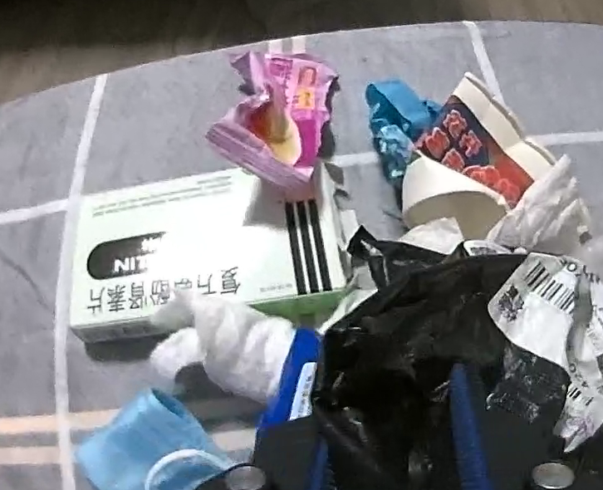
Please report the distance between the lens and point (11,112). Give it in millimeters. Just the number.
302
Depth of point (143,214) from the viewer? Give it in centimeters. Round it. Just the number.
24
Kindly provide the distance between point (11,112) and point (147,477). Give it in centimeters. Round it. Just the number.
26
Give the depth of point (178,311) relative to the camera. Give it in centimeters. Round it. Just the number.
21
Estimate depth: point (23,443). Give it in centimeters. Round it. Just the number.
21
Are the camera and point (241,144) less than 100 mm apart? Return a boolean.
False
